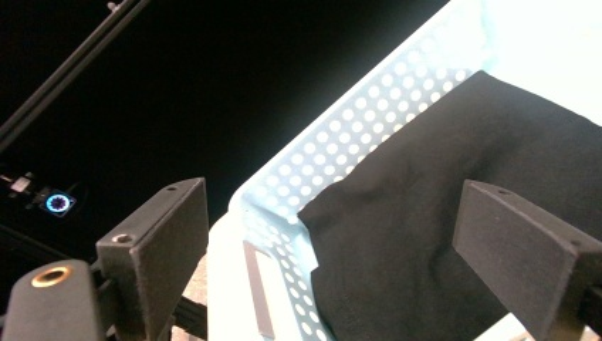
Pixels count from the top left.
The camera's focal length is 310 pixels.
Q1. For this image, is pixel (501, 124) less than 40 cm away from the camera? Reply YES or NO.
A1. YES

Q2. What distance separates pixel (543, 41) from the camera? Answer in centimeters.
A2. about 24.8 cm

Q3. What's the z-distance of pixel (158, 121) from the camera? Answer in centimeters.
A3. about 92.0 cm

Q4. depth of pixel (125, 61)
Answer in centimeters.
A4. about 81.1 cm

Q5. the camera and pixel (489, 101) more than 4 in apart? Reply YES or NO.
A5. YES

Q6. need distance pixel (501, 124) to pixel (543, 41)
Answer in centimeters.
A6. about 9.1 cm

